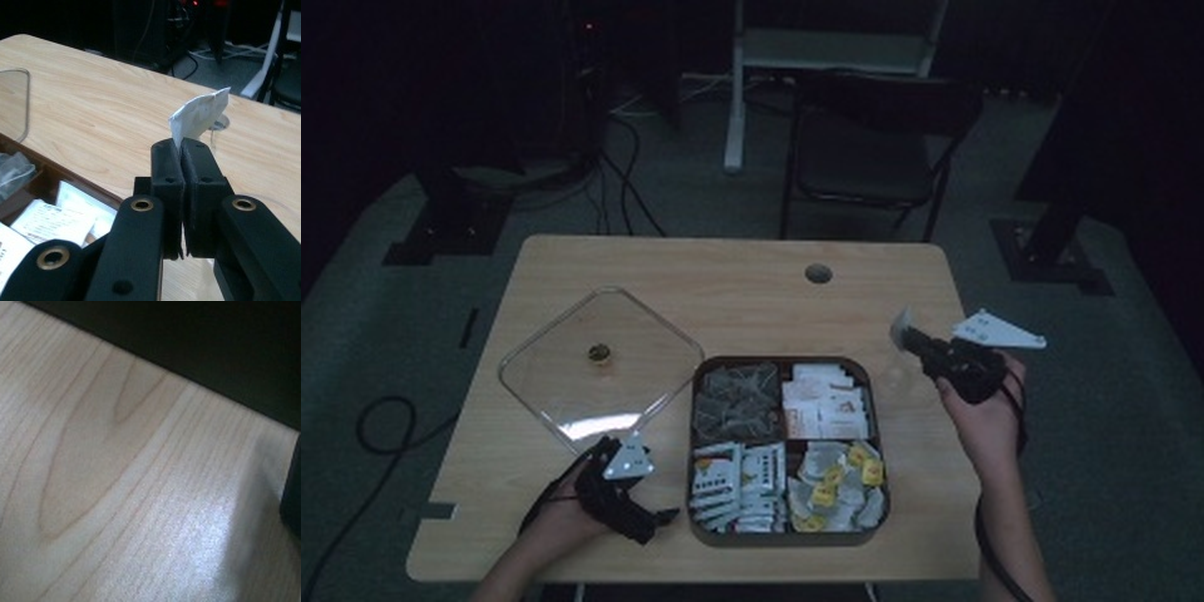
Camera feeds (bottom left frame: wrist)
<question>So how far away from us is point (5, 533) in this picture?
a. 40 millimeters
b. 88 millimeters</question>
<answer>b</answer>
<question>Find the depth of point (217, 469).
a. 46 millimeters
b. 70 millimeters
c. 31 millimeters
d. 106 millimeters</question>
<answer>d</answer>
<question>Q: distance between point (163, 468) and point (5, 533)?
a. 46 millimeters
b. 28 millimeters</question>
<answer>a</answer>
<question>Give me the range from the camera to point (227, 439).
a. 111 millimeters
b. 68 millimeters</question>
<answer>a</answer>
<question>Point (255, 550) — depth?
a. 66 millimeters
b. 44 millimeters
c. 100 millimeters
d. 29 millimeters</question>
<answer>c</answer>
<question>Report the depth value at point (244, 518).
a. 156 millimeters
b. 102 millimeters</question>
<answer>b</answer>
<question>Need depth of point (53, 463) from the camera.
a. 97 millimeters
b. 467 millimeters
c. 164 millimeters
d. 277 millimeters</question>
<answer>a</answer>
